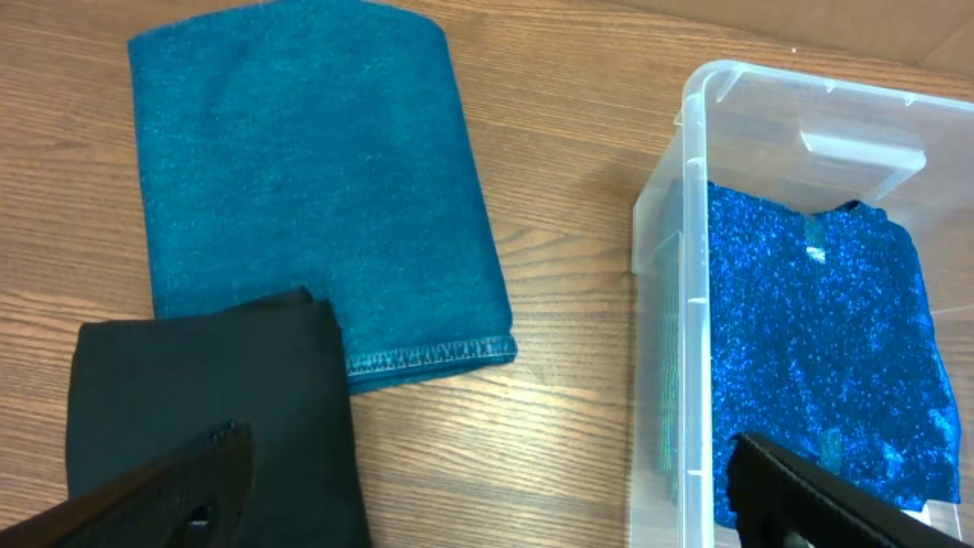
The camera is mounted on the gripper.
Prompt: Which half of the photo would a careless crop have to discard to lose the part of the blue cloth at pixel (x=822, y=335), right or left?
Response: right

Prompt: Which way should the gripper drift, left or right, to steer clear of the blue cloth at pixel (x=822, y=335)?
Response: left

